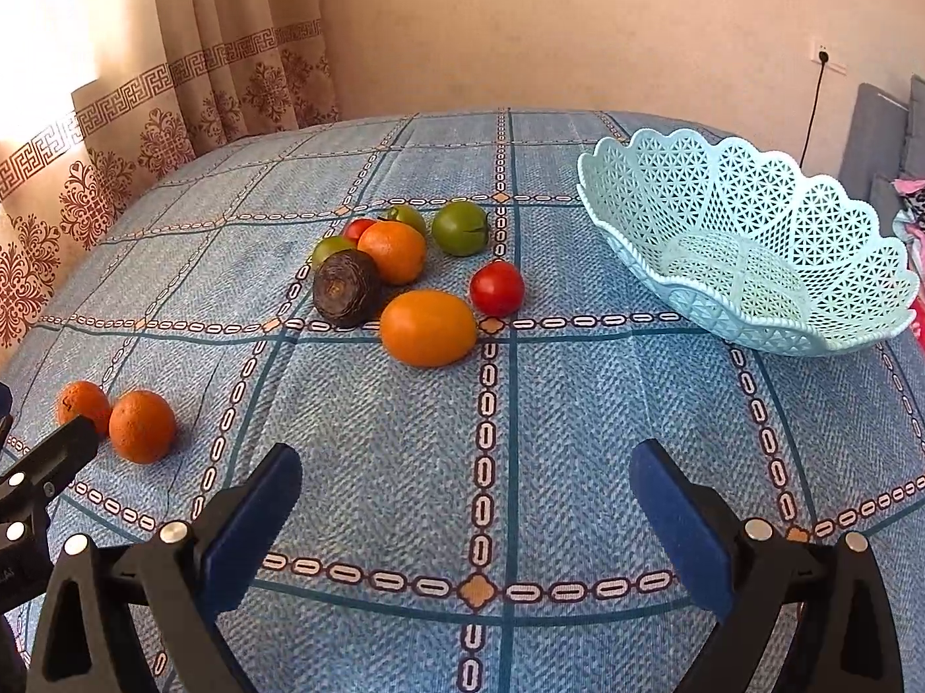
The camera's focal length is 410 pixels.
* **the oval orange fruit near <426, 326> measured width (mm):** 44
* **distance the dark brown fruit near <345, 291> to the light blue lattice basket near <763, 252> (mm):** 269
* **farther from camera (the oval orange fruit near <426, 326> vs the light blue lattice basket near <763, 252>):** light blue lattice basket
